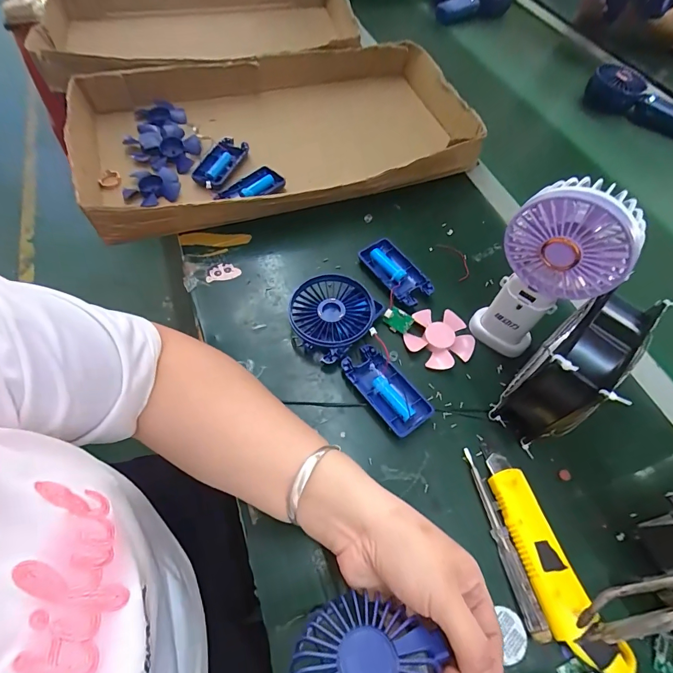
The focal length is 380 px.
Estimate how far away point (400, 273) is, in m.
0.44
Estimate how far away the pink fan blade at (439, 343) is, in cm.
40.8
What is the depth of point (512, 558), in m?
0.30
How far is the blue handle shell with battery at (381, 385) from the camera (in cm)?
37.2
